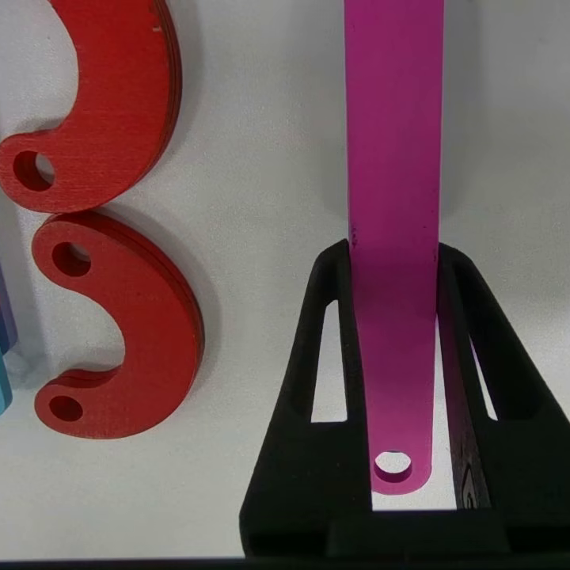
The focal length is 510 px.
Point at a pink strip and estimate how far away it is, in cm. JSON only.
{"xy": [391, 26], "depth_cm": 9.2}
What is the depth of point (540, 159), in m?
0.124
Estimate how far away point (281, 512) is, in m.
0.067
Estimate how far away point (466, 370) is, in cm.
8.9
